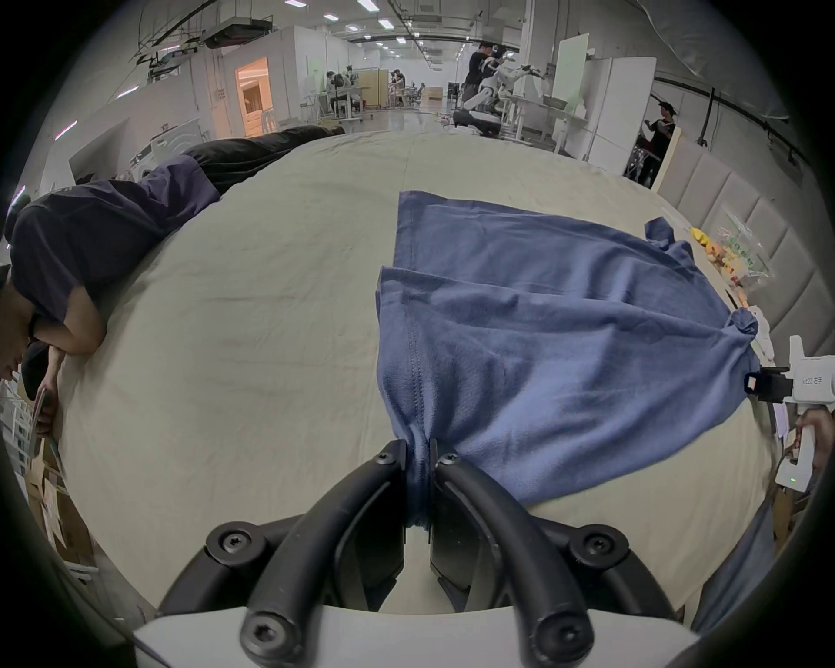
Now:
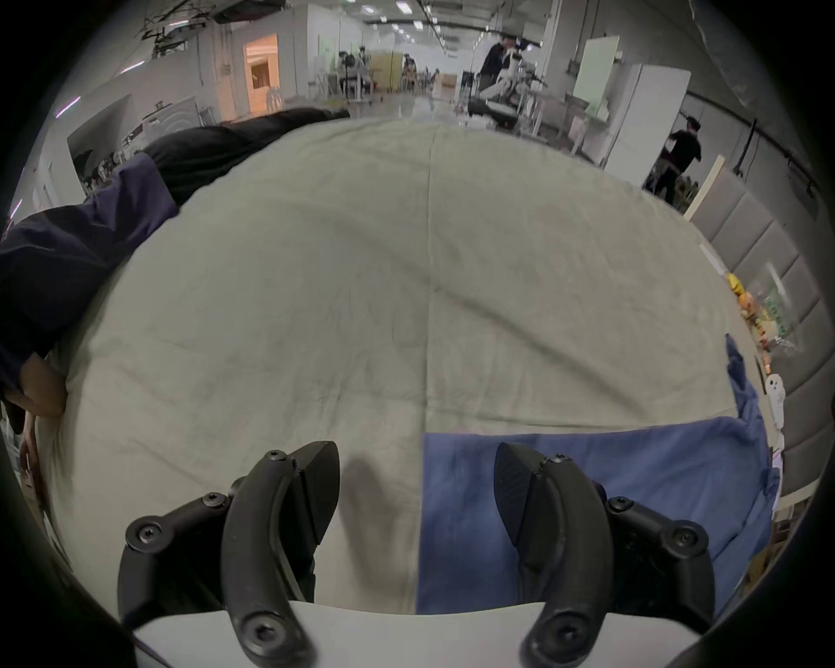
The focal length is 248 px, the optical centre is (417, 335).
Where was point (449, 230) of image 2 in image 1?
[417, 188]
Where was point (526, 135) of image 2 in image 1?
[510, 139]
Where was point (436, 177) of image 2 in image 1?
[412, 165]
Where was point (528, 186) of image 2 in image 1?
[480, 166]
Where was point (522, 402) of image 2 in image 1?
[456, 246]
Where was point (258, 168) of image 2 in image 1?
[282, 169]
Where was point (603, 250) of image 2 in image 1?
[533, 195]
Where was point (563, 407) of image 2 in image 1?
[485, 250]
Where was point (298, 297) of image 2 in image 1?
[329, 218]
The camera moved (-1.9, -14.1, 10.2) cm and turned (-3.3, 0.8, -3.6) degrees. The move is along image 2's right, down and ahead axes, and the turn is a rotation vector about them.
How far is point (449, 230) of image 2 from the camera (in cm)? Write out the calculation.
Match in image 1: (417, 188)
Lens distortion: too large to triangulate
Depth ≈ 21.3 cm
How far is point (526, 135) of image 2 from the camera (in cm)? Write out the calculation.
Match in image 1: (510, 139)
Lens distortion: too large to triangulate
Depth ≈ 244.7 cm
